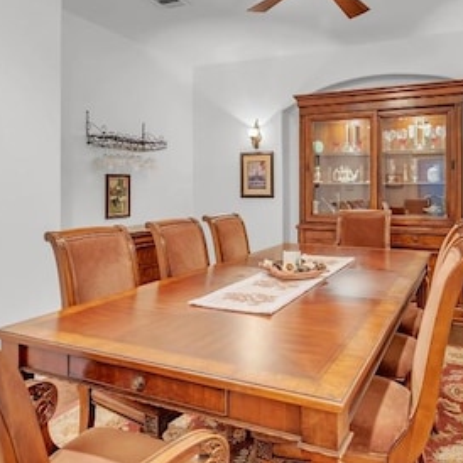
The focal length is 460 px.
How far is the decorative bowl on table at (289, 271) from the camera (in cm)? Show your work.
Opposite edges: (261, 267), (325, 269)
True size ≈ 31.4 cm
Apparent size = √((325 − 261)² + (269 − 267)²) = 64 px
Distance from the camera = focal length × true size / apparent size = 460 × 31.4 / 64 = 225.7 cm
